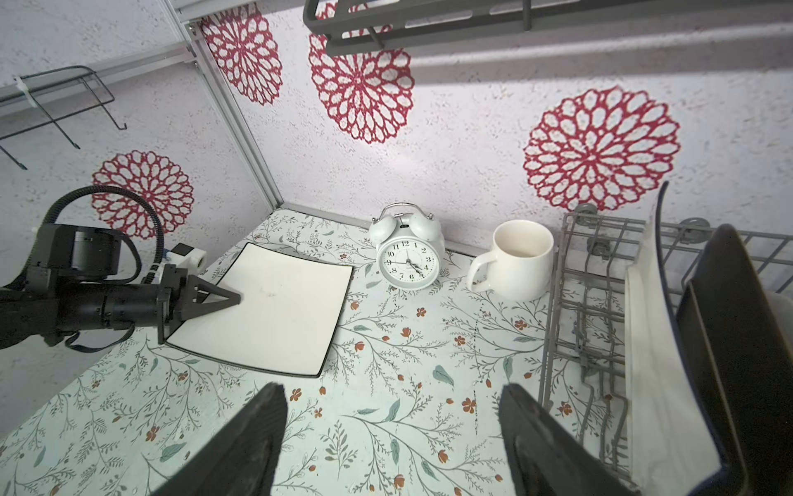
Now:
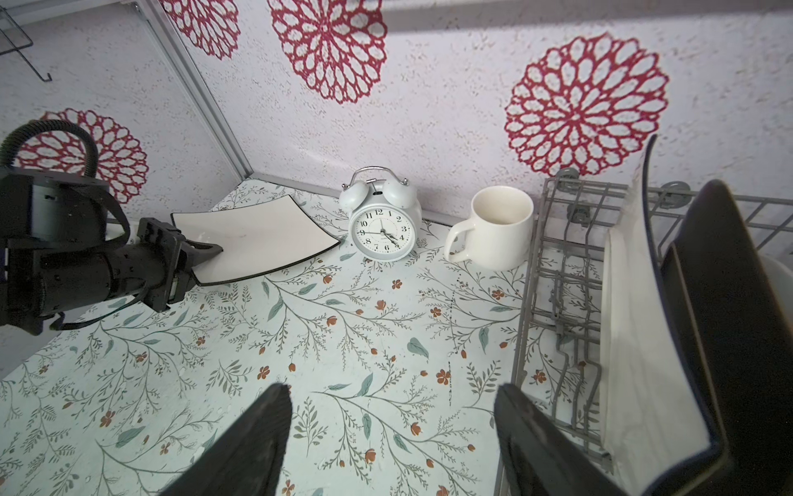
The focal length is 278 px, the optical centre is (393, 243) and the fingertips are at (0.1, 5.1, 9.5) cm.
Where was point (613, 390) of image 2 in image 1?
[638, 423]
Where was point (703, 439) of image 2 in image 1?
[715, 462]
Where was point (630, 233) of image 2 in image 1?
[647, 268]
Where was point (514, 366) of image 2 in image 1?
[539, 397]
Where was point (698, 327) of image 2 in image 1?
[717, 365]
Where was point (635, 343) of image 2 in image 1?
[656, 375]
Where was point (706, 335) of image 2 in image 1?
[725, 371]
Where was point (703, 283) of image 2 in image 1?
[718, 318]
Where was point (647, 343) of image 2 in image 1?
[668, 376]
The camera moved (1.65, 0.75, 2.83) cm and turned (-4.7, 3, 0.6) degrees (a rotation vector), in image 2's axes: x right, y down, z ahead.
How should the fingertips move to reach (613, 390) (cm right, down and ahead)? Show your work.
In image 1: (638, 423)
Lens distortion: small
Without the rotation = (638, 423) rotated by (4.7, -3, -0.6) degrees = (605, 383)
Disparity in x = 605 − 613 = -8 px, too small to triangulate
Estimated depth ≈ 18.0 cm
Right of the camera ≈ 14.3 cm
Down from the camera ≈ 8.9 cm
Offset = (right, down, depth) − fingertips = (14.3, 8.9, 18.0) − (0.1, 5.1, 9.5) = (14.2, 3.8, 8.5) cm
Is that point where the fingertips would close? no
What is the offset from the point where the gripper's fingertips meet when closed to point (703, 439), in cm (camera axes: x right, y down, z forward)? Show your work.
In image 1: (715, 462)
Lens distortion: small
Without the rotation = (715, 462) rotated by (4.7, -3, -0.6) degrees = (669, 414)
Disparity in x = 669 − 703 = -34 px
Pixels from centre = 669 − 393 = 276 px
Depth = (focal length × move right − pixels from centre × move ahead) / disparity = (278 × 1.65 − 276 × 2.83) / (-34) = (458.7 − 781.08) / (-34) = -322.38 / (-34) = 9.5 cm
Right of the camera ≈ 10.6 cm
Down from the camera ≈ 6.2 cm
Offset = (right, down, depth) − fingertips = (10.6, 6.2, 9.5) − (0.1, 5.1, 9.5) = (10.5, 1.1, 0.0) cm
Is that point where the fingertips would close? no
